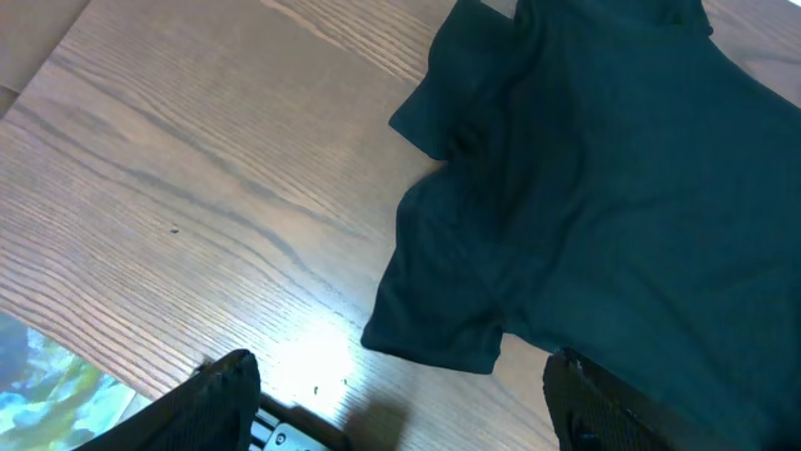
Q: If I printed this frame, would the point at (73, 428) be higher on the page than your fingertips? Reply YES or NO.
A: NO.
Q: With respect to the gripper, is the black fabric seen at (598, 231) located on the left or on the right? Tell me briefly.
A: Right for the black fabric seen at (598, 231).
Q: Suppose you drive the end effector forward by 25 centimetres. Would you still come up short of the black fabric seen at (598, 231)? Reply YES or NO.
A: YES
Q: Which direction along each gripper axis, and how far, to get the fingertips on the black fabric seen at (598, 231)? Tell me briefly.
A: Shift 22.6 centimetres right, 13.9 centimetres down and 34.6 centimetres forward.
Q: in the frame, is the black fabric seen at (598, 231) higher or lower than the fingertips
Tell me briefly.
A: The black fabric seen at (598, 231) is higher in the frame.
